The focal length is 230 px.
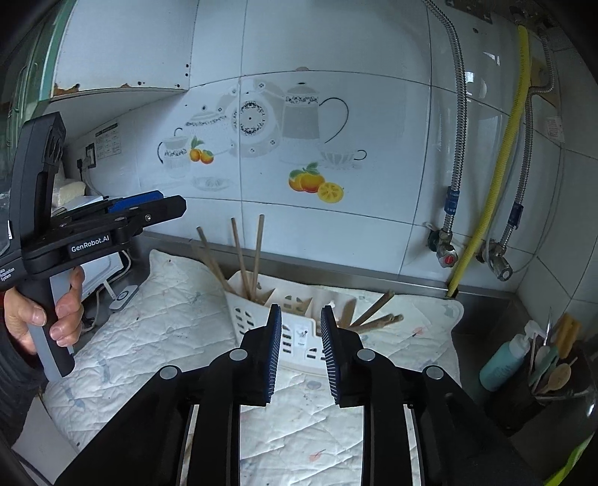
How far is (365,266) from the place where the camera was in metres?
0.444

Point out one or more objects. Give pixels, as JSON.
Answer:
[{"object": "teal bottle", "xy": [503, 361]}]

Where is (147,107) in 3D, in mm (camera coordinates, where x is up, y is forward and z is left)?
(355, 383, 364)

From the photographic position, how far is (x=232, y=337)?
0.424 metres

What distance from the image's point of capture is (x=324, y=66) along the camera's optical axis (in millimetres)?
282

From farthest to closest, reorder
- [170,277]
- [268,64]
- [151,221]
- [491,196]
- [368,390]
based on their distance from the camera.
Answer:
[170,277], [268,64], [491,196], [151,221], [368,390]

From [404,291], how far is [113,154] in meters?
0.853

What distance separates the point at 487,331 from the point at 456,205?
0.348 m

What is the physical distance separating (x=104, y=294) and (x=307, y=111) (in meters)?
0.688

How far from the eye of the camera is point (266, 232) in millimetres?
467

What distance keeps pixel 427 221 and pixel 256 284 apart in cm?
31.9

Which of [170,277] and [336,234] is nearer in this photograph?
[336,234]

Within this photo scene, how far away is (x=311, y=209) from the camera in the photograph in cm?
41.7

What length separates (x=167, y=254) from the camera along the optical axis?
0.532 meters

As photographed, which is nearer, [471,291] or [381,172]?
[381,172]

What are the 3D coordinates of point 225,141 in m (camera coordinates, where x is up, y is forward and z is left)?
(0.218, 0.390, 0.139)

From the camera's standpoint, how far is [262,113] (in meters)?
0.349

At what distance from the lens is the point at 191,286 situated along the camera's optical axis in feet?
1.761
